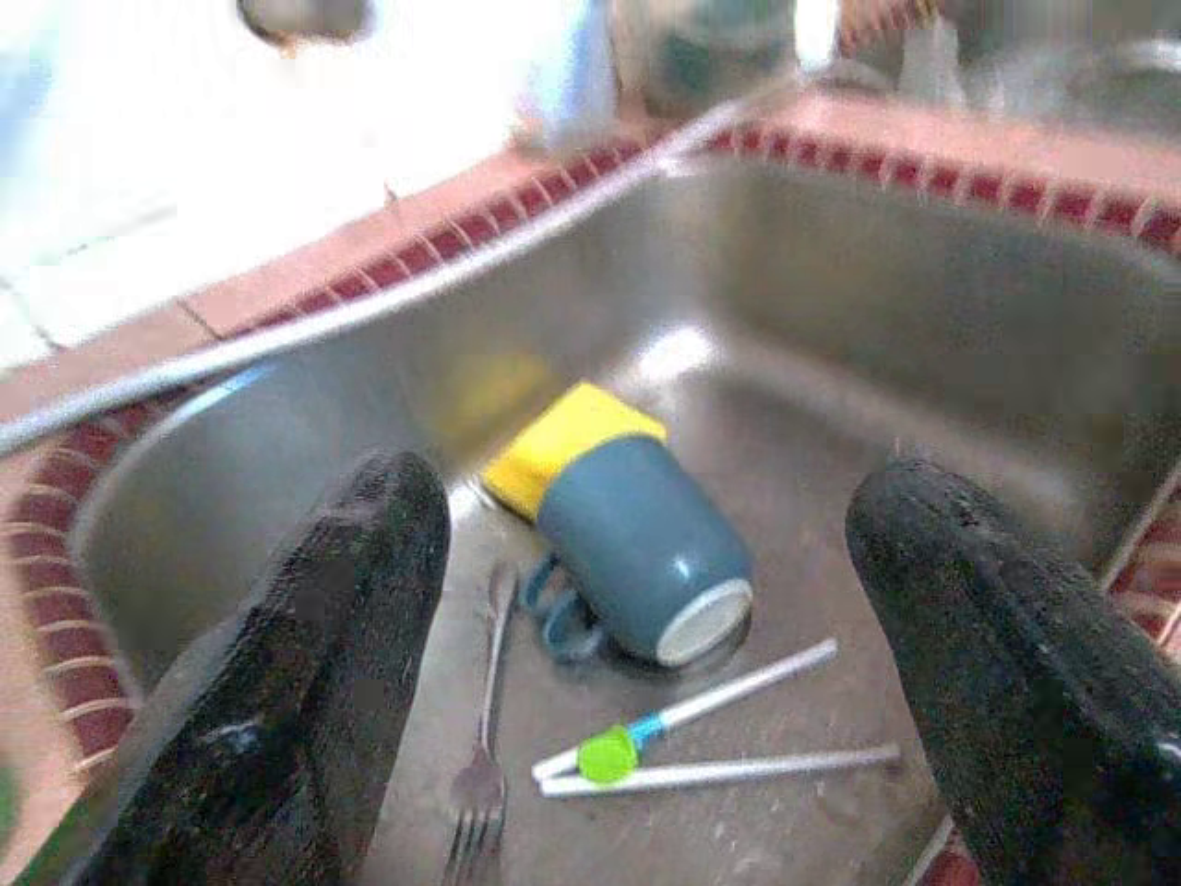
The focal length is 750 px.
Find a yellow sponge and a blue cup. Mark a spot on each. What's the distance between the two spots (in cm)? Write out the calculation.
Yellow sponge: pixel (587, 416), depth ≈ 46.3 cm
Blue cup: pixel (654, 558), depth ≈ 34.7 cm
Gap across the image ≈ 7.7 cm
Depth gap = 46.3 - 34.7 = 11.6 cm
Total distance = √(gap across the image² + depth gap²) = √(7.7² + 11.6²) = 13.9 cm
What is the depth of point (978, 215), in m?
0.362
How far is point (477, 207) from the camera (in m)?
0.412
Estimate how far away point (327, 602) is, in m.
0.068
